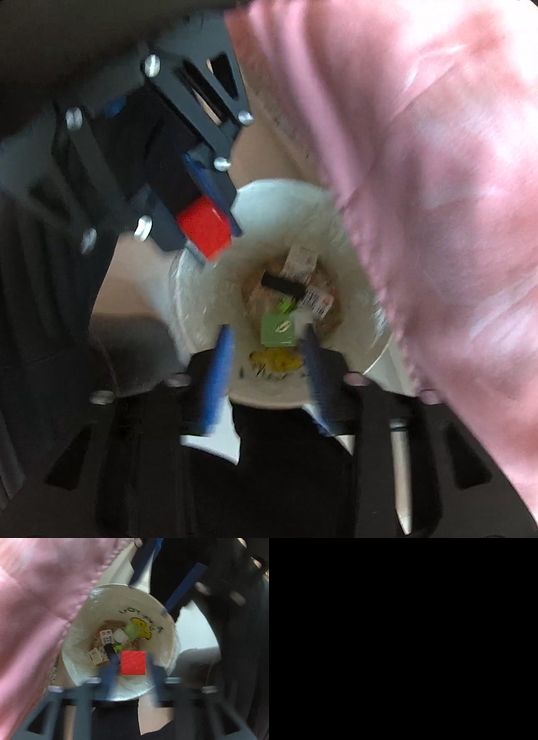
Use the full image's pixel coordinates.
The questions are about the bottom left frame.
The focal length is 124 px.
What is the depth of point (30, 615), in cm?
6.1
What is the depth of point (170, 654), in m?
0.255
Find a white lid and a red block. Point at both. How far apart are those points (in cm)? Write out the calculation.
White lid: pixel (120, 635), depth ≈ 46.0 cm
Red block: pixel (133, 662), depth ≈ 8.6 cm
Offset across the image ≈ 5.3 cm
Depth offset = 46.0 - 8.6 = 37.4 cm
Distance = sqrt(offset across the image^2 + depth offset^2) = sqrt(5.3^2 + 37.4^2) = 37.8 cm
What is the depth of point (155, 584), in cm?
32.0
